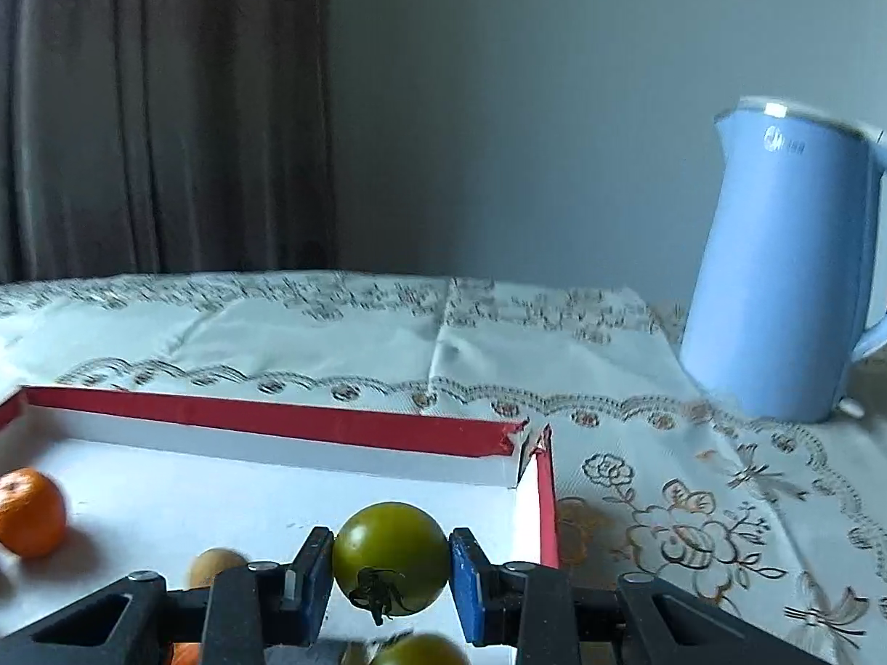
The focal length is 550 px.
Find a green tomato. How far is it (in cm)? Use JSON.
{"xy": [393, 561], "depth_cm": 12.3}
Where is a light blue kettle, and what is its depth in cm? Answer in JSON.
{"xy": [772, 338], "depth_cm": 31.9}
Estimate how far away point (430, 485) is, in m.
0.267
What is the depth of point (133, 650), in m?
0.066
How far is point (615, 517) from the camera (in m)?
0.253
